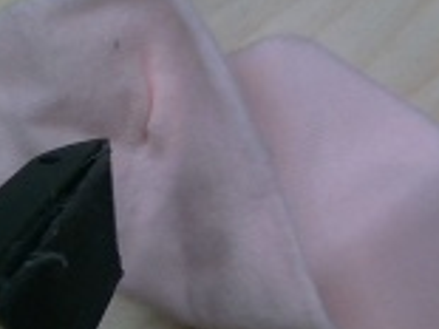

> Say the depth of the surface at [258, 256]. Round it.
9 cm
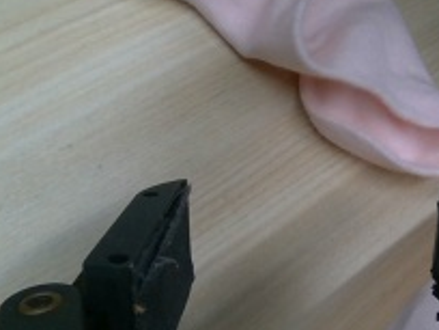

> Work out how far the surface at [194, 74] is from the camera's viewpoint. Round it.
15 cm
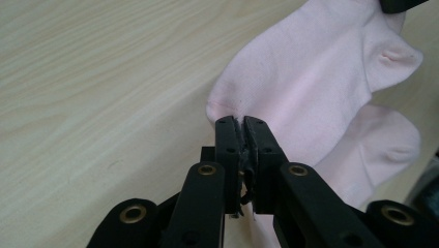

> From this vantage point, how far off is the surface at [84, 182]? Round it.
16 cm
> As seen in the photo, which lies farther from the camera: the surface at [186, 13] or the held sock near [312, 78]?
The surface at [186, 13]
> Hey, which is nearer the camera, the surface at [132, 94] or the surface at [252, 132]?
The surface at [252, 132]
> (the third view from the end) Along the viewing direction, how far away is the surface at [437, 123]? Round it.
13 cm
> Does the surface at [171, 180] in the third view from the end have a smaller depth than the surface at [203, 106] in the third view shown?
Yep
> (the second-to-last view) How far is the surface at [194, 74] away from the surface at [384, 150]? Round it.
6 cm
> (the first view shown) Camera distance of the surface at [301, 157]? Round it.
12 cm
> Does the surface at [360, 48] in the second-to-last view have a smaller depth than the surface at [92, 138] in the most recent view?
Yep
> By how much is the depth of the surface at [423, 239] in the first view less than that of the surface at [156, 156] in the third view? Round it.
7 cm
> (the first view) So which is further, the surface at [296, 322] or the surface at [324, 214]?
The surface at [324, 214]
